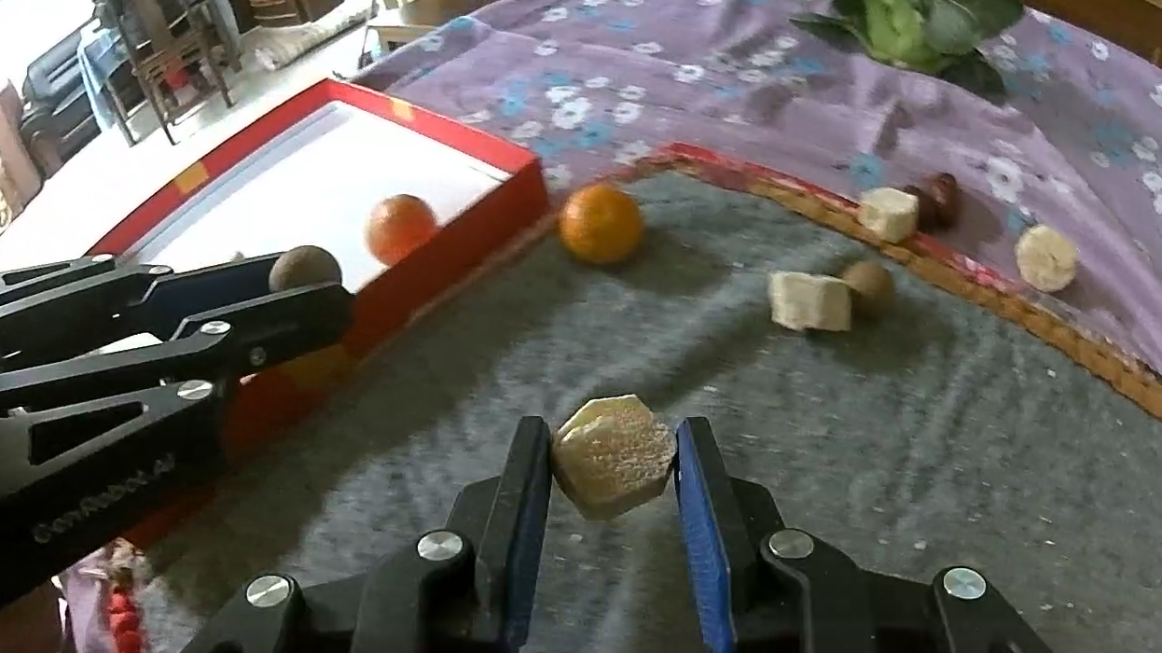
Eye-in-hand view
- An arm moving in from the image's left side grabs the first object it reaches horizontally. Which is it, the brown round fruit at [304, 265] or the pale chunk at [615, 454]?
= the brown round fruit
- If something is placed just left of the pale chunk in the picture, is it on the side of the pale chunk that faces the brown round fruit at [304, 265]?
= yes
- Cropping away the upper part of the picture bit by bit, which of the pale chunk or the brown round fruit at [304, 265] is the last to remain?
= the pale chunk
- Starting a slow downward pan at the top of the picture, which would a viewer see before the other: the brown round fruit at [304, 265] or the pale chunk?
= the brown round fruit
